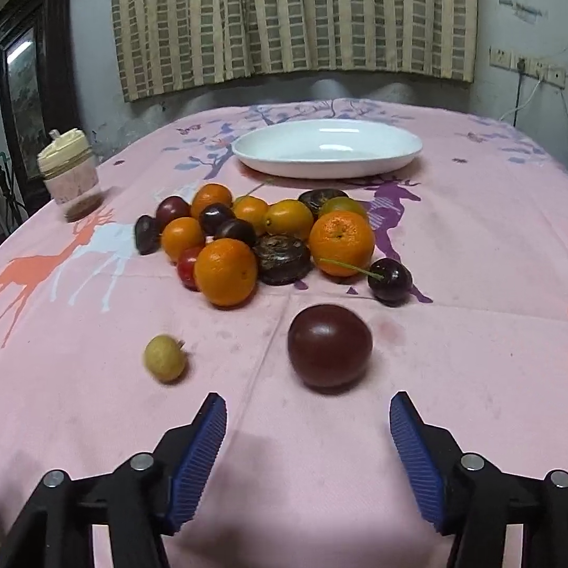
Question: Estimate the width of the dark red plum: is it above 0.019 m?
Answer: Yes

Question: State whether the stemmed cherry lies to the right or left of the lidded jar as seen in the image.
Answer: right

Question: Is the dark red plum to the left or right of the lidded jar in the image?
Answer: right

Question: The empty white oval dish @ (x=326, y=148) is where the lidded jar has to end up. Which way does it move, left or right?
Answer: right

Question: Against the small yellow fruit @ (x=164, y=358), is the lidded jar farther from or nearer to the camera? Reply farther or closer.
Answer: farther

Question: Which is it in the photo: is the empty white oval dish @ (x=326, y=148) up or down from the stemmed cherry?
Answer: up

